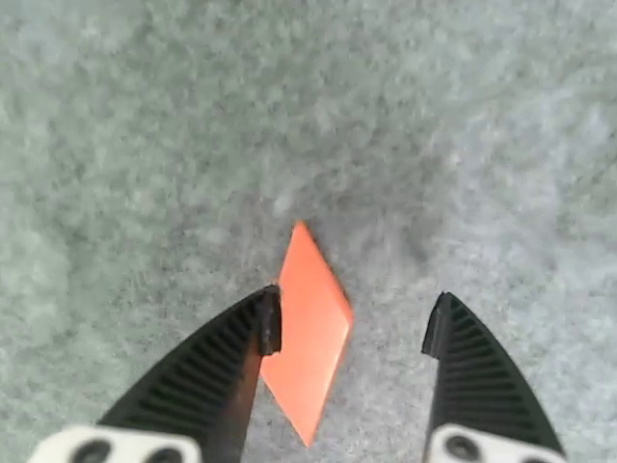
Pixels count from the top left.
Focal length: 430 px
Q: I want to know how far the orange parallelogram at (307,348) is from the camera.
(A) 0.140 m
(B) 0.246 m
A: A
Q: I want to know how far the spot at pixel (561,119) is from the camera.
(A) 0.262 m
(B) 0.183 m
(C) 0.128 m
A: C
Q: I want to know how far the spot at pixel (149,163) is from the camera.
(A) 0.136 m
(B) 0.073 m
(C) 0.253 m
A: A
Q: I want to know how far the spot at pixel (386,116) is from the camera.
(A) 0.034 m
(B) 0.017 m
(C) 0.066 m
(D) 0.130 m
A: D
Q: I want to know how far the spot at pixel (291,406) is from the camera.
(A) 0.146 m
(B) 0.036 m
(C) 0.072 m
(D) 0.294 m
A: A
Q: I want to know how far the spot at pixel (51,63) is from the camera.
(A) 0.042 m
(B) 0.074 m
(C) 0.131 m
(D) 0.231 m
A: C
